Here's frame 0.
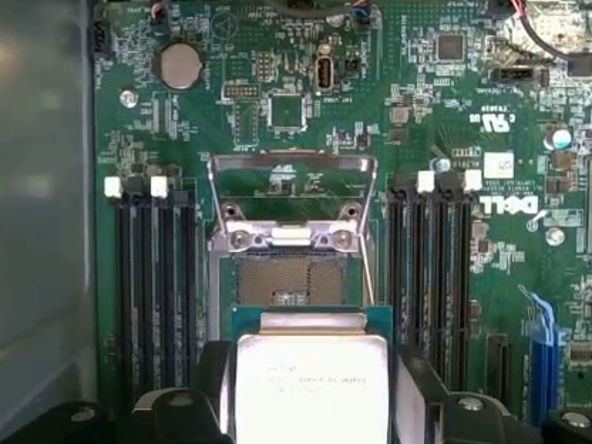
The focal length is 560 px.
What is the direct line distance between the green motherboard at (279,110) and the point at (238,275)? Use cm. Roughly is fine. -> ~8 centimetres
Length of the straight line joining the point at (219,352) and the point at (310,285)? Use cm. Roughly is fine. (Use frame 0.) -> ~12 centimetres
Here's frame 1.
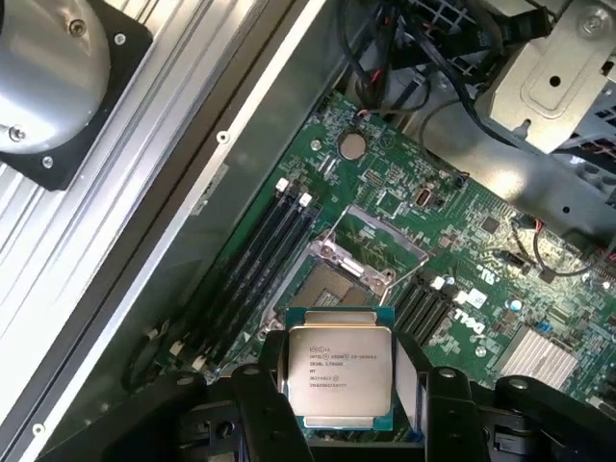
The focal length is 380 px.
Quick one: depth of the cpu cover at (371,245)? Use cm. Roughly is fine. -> About 29 centimetres from the camera.
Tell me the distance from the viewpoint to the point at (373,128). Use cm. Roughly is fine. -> 29 centimetres from the camera.
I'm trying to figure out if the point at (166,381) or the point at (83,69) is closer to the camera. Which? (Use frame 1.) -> The point at (166,381) is closer.
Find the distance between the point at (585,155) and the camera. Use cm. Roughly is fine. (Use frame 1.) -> Approximately 26 centimetres.
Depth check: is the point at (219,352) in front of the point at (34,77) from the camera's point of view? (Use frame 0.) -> Yes
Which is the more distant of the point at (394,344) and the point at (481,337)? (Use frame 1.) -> Probably the point at (481,337).
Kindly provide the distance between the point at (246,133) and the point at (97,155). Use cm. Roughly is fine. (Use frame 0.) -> Looks like 7 centimetres.
